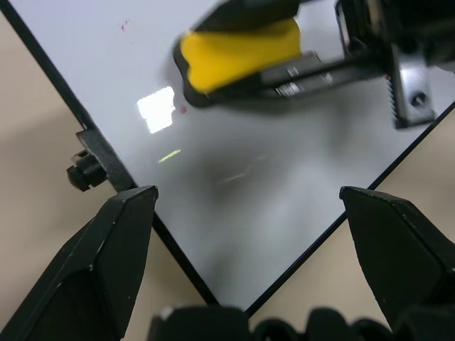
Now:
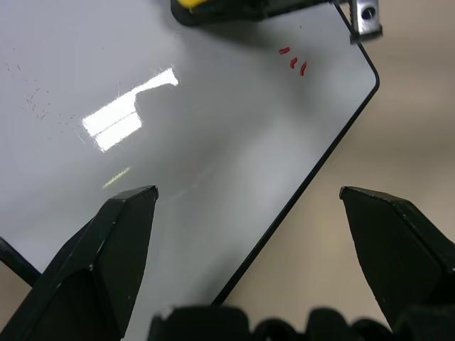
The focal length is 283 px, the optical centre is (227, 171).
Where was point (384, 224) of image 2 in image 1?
on the gripper
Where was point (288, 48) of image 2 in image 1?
moved
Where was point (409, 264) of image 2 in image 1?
on the gripper
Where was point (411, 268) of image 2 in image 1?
on the gripper
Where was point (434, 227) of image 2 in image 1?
on the gripper
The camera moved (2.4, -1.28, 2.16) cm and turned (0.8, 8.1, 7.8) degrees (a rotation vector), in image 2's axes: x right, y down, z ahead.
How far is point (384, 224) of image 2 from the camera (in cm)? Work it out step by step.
Match in image 1: it moves with the camera, so can't triangulate
Depth: about 7.8 cm
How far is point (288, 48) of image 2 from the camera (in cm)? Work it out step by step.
Match in image 1: it moved, so can't triangulate
Depth: about 18.4 cm
